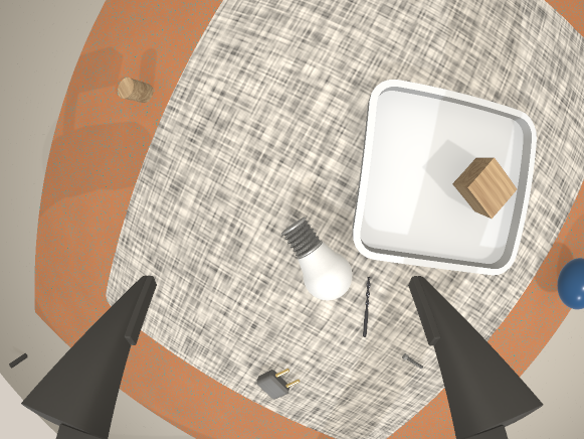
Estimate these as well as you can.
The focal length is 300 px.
The cylinder seen at (135, 90) — depth? Reply in plain English.
Answer:
About 24.0 centimetres from the camera.
The bolt seen at (413, 361) — depth? Reply in plain English.
Answer:
About 27.4 centimetres from the camera.
The bulb seen at (319, 262) — depth? Reply in plain English.
Answer:
About 23.6 centimetres from the camera.
Pixel (11, 218) — depth? Reply in plain English.
Answer:
About 160.6 centimetres from the camera.
The tray seen at (426, 172) — depth? Reply in plain English.
Answer:
About 23.9 centimetres from the camera.
